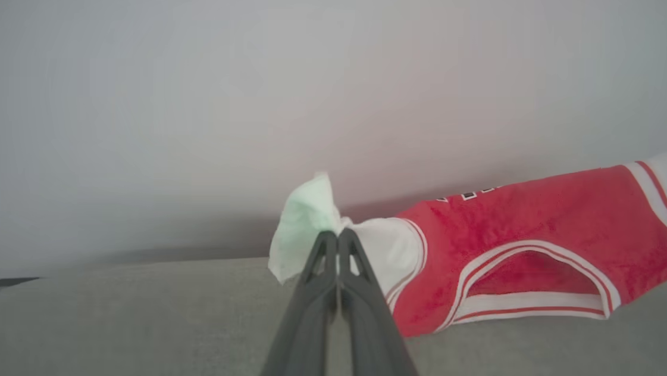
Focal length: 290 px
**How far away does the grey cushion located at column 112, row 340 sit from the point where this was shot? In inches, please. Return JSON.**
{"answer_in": 8.5}

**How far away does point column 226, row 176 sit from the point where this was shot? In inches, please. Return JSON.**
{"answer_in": 13.2}

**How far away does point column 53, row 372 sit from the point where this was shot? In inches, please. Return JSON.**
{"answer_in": 7.7}

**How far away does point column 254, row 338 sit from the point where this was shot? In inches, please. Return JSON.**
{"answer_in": 9.0}

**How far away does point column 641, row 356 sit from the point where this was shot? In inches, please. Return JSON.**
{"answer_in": 10.3}

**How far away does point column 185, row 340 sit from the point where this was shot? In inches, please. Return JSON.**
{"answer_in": 8.7}

